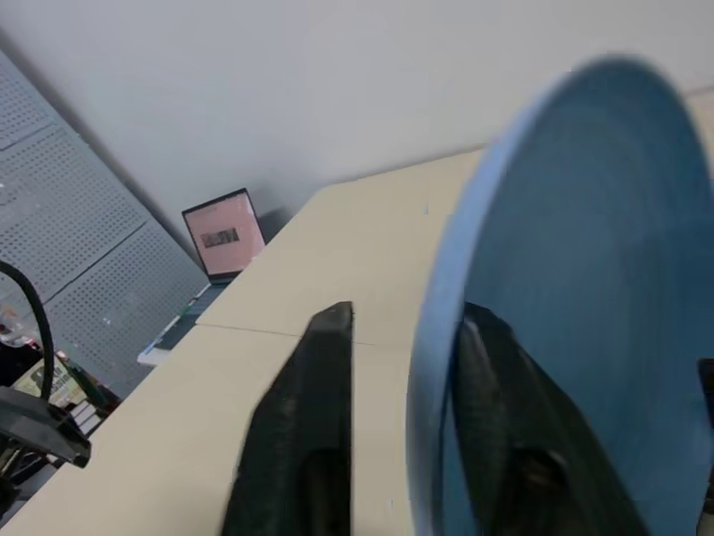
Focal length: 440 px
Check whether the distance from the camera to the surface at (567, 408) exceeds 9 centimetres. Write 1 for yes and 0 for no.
0

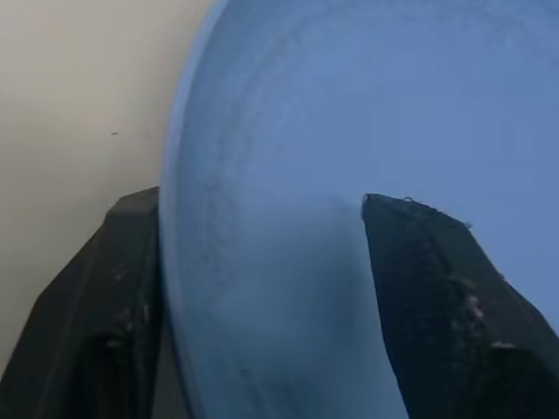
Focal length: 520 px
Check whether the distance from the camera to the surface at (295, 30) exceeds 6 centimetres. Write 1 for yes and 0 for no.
1

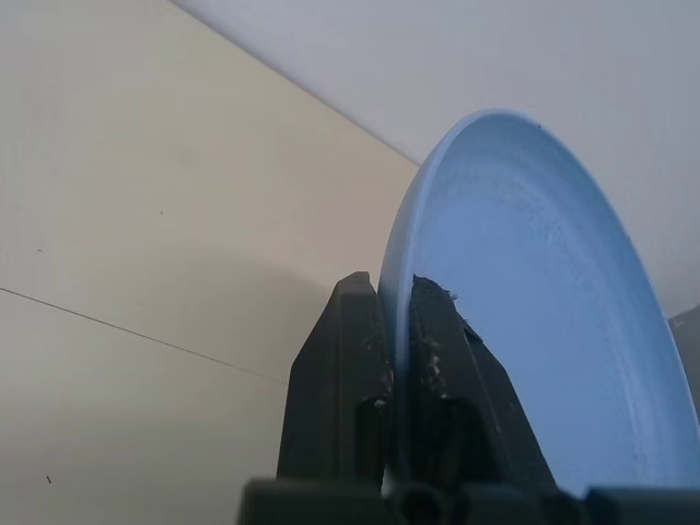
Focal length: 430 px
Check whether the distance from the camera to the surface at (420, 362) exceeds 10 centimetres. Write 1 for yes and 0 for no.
0

